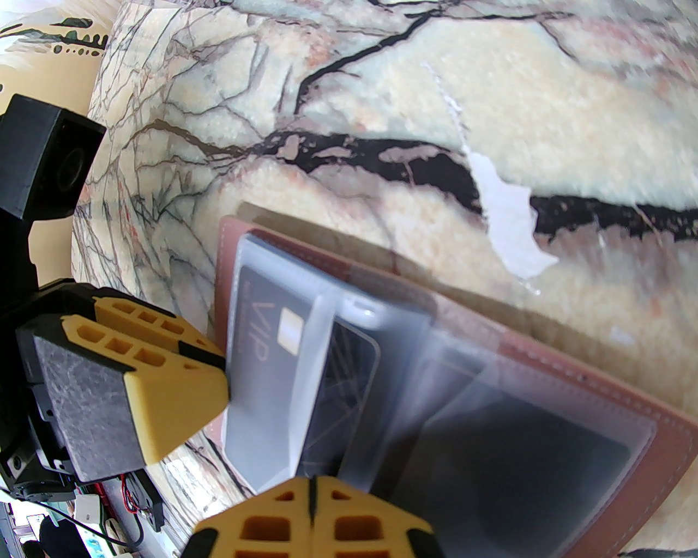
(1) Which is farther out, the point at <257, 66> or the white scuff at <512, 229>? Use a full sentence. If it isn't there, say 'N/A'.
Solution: Comparing how far the point at <257, 66> and the white scuff at <512, 229> are from the camera, the farther is the point at <257, 66>.
